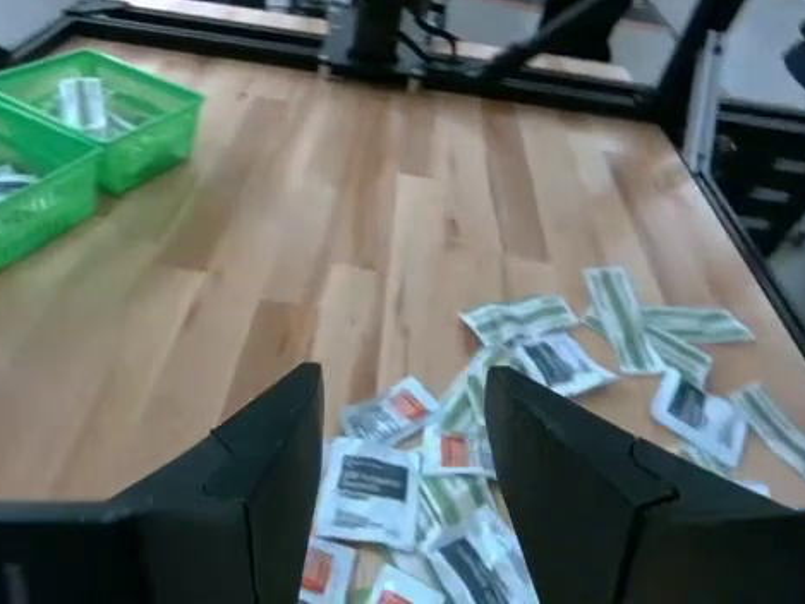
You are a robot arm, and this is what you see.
Keeping the gripper fixed, to line up with it the green-and-white strip packet seen at x=704, y=326 would have to be pushed in this view to the left.
The green-and-white strip packet seen at x=704, y=326 reaches the wipe packet seen at x=368, y=508 after moving, by the camera's directions, 0.257 m left, 0.087 m down and 0.133 m back.
